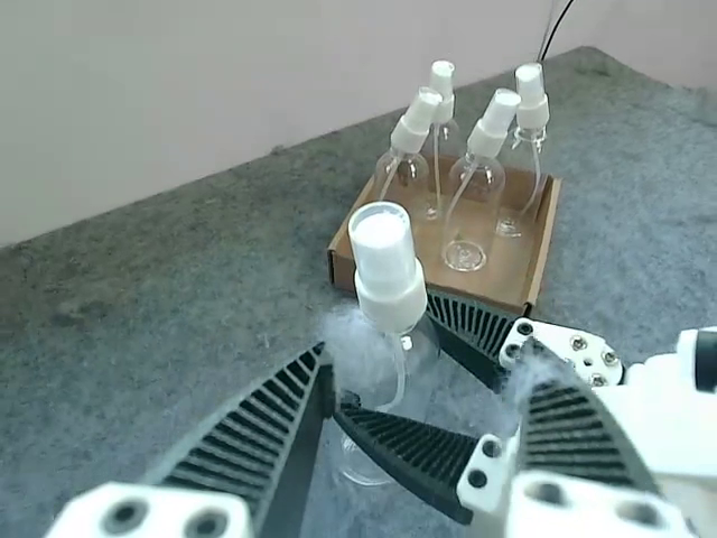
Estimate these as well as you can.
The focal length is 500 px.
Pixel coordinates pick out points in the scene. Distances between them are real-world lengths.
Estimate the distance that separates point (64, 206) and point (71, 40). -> 14.7 cm.
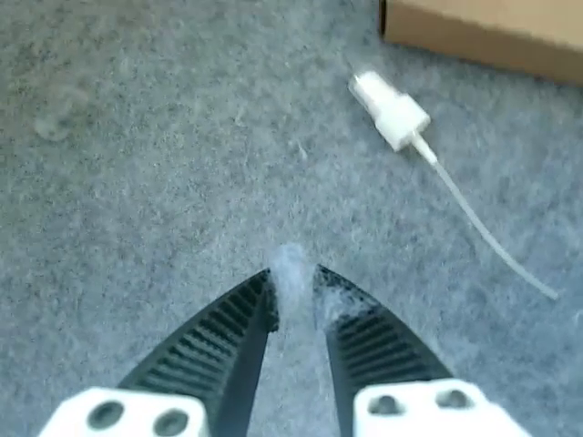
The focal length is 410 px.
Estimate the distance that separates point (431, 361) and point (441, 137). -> 15.5 cm.
